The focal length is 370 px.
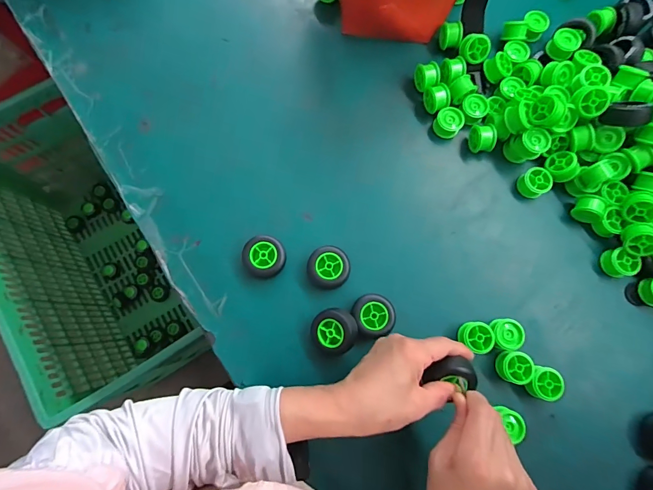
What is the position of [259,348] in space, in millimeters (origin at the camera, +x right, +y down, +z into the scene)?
(-77, 117, 420)

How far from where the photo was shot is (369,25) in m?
0.482

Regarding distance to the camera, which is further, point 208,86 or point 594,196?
point 208,86

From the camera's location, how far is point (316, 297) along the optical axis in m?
0.436

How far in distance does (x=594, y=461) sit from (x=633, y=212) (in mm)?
276

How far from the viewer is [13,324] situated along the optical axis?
0.694 m

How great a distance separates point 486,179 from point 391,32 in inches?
9.11

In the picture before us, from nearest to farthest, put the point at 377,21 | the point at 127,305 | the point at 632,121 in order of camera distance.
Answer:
the point at 632,121 → the point at 377,21 → the point at 127,305

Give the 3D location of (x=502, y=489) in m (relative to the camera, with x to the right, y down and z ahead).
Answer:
(0.134, 0.186, 0.284)

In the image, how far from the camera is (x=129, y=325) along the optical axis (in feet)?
3.435

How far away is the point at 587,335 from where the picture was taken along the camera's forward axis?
424mm

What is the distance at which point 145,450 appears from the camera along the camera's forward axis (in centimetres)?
29.3

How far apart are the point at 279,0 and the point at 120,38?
0.222 metres

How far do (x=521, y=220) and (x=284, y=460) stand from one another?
0.373 metres

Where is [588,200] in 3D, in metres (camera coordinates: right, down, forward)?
(0.313, -0.053, 0.444)

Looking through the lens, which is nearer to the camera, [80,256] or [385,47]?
[385,47]

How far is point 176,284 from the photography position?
42.8 cm

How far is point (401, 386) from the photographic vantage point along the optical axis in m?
0.316

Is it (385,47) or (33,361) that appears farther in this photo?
(33,361)

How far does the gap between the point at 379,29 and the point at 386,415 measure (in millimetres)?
463

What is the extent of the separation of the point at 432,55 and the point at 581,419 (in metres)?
0.478

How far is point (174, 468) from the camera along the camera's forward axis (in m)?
0.297

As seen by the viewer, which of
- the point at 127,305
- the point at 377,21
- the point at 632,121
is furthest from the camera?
the point at 127,305
